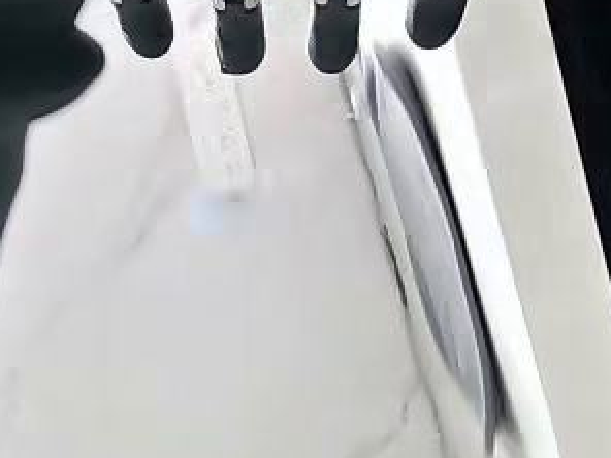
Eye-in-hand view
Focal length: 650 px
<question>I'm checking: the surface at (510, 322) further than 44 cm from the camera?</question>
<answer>no</answer>
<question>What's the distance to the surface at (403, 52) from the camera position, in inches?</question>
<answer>around 13.8 in</answer>
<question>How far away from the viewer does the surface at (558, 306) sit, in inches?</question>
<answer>around 12.1 in</answer>
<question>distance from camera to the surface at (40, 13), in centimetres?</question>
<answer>around 5.8 cm</answer>
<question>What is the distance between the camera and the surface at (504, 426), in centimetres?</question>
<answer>around 41.8 cm</answer>
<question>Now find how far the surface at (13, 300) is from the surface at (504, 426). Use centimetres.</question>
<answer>around 67.5 cm</answer>
